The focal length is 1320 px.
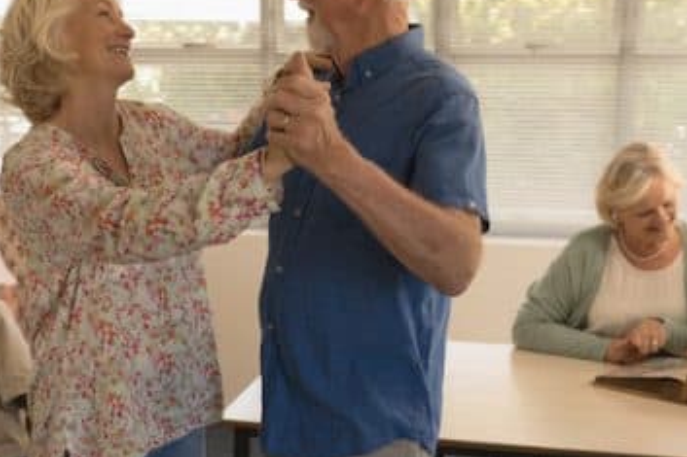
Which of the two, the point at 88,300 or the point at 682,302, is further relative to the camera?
the point at 682,302

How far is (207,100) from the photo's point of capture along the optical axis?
5414 millimetres

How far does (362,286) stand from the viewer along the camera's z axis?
6.31 feet

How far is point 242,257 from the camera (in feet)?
17.4

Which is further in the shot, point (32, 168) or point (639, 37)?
point (639, 37)

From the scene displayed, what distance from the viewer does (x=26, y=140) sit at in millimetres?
1973

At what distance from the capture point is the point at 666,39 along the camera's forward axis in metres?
5.12

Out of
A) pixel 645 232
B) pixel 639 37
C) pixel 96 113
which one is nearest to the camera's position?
pixel 96 113

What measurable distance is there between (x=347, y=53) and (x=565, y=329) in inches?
64.8

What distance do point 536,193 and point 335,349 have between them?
3411mm

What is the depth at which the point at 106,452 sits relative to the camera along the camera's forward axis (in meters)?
1.97

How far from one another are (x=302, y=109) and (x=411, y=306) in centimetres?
39

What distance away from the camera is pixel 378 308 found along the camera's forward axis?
1928mm

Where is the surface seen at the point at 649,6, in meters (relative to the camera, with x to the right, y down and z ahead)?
(1.12, -0.82, 5.10)

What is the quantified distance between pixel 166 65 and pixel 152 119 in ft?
10.9

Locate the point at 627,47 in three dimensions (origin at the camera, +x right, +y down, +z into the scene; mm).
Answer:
(1053, -671, 5124)

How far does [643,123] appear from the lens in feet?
17.0

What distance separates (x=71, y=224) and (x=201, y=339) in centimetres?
34

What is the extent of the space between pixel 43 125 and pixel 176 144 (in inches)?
9.7

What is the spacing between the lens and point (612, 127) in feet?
17.0

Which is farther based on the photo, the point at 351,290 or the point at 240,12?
the point at 240,12

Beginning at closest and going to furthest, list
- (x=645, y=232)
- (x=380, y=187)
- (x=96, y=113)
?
(x=380, y=187) → (x=96, y=113) → (x=645, y=232)

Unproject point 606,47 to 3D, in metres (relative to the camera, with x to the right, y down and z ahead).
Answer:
(0.98, -0.67, 5.14)
